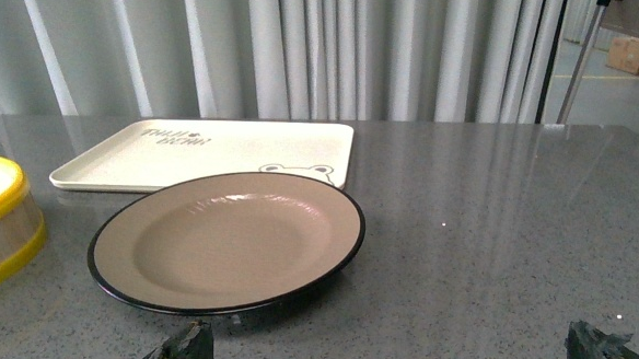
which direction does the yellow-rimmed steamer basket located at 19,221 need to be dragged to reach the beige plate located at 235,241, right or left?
Right.
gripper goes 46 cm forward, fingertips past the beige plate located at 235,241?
Yes.
